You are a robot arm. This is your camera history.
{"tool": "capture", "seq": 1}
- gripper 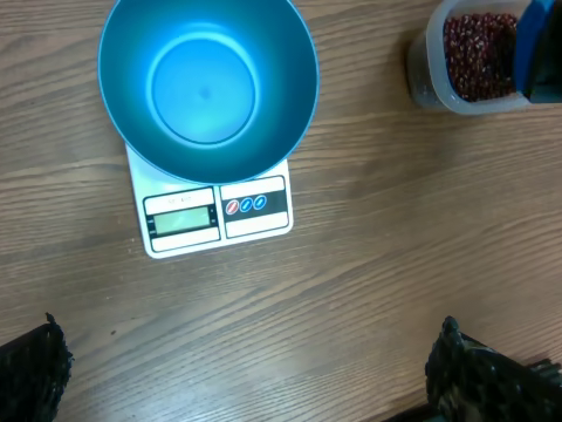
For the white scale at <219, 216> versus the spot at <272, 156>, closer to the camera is the spot at <272, 156>.
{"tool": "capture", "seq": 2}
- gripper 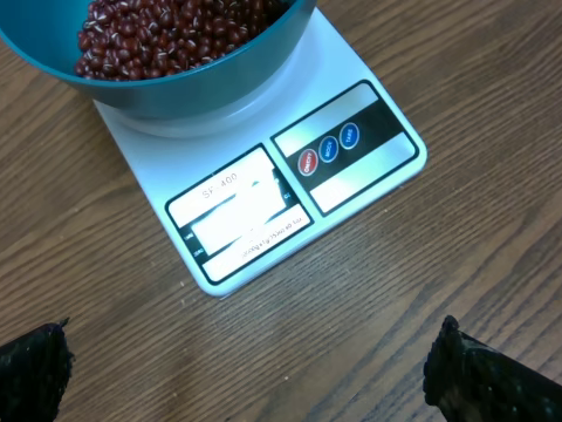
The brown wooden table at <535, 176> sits 0.23 m from the camera.
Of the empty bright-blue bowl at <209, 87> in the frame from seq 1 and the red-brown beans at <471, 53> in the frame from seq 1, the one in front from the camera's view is the empty bright-blue bowl.
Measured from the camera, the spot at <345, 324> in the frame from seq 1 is 0.45 m away.
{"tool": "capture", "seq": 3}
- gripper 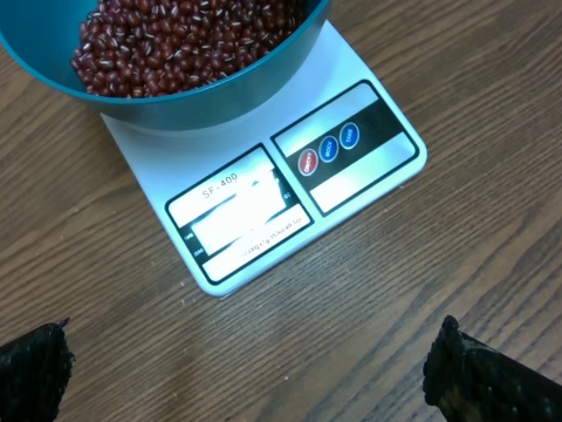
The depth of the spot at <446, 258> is 0.22 m.
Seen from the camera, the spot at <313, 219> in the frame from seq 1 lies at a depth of 0.43 m.
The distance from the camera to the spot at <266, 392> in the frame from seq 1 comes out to 0.42 m.
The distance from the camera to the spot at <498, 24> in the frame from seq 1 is 0.43 m.
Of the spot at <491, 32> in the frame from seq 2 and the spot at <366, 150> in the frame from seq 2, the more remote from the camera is the spot at <491, 32> in the frame from seq 2.
